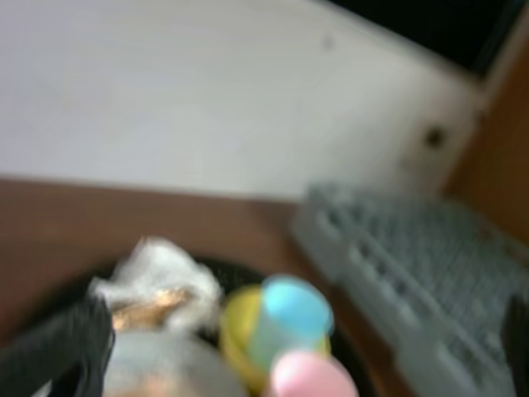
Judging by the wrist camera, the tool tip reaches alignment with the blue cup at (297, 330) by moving down.
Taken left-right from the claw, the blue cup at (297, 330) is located 12 mm to the left.
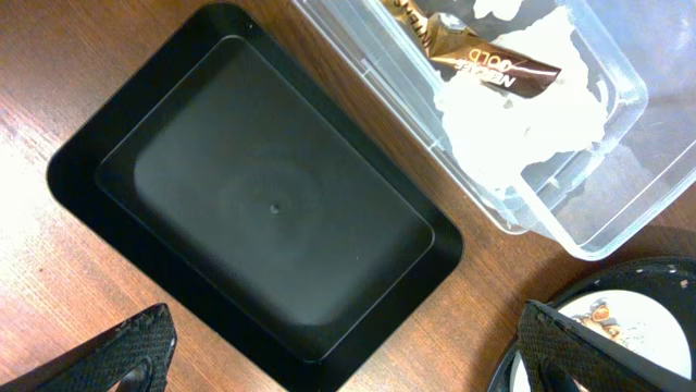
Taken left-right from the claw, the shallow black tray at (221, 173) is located 105 mm to the left.
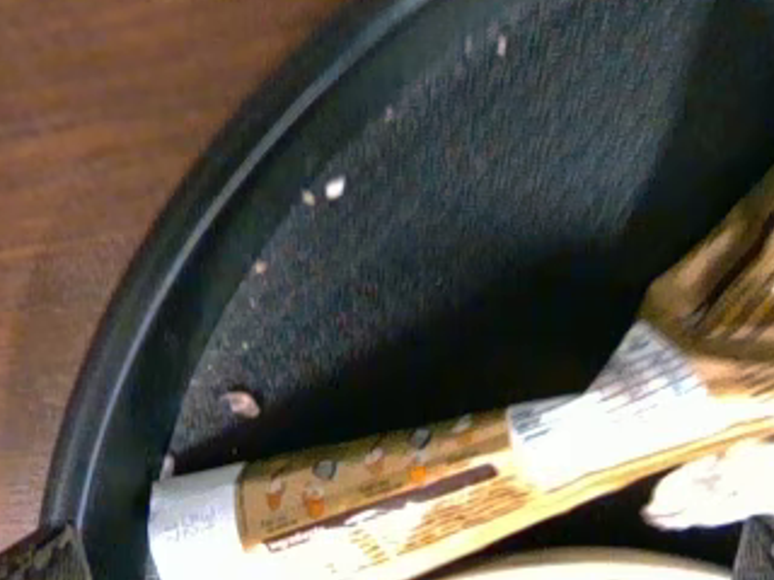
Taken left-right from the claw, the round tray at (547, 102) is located 25 mm to the right.
